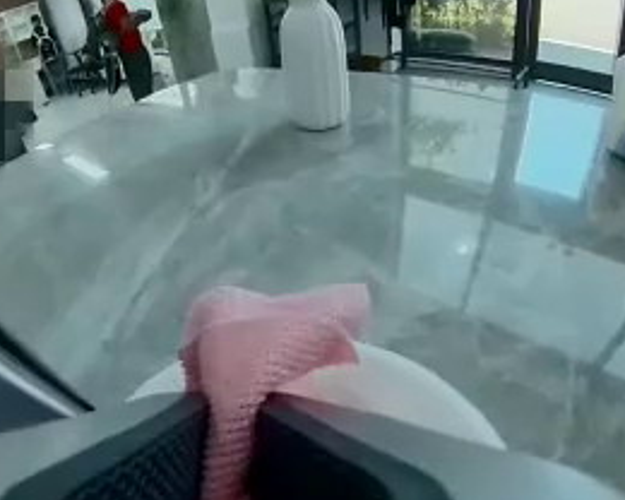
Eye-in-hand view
Give me the depth of the surface at (349,203). Report lengths in millimeters. No need to be exact.
248

Need depth of the surface at (282,131) from the camera. Report lengths in millimeters. No need to be exact.
350

What's the depth to the surface at (481,215), in millimeters? No need to be exact.
229

Let me know the depth of the surface at (207,145). Report lengths in millimeters. No need to be exact.
341

Need depth of the surface at (484,306) from the camera. Report lengths in millimeters. No need to be exact.
176

Please estimate how far the surface at (282,131) lies from the surface at (207,145). Report lengths in millimeters. No need to be exact.
77

Is the surface at (145,263) at less than 93 millimeters from the camera?
No

depth of the surface at (114,280)
Report lengths in millimeters. No need to be exact.
203

